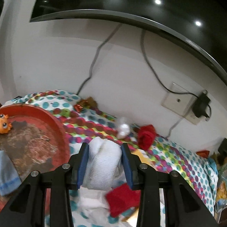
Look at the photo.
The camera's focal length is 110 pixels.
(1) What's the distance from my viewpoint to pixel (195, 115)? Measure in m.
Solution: 0.255 m
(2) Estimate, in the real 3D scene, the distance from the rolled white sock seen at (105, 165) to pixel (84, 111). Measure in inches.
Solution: 11.5 in
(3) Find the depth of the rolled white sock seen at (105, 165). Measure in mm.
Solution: 91 mm
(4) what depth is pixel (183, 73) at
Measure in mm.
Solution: 255 mm
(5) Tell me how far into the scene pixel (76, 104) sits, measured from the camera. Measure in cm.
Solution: 35.3 cm
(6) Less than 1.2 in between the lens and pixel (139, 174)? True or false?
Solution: False
